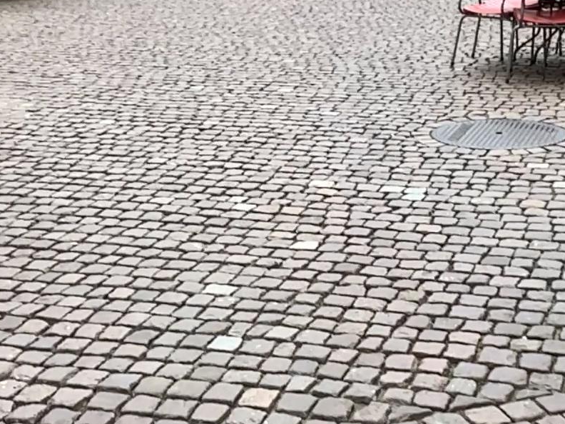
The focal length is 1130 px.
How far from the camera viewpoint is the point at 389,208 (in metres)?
4.83

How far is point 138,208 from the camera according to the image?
4.97 m

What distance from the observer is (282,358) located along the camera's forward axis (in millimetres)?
3392

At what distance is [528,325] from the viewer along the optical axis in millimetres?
3550

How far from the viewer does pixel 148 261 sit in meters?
4.29

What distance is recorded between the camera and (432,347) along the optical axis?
11.2ft
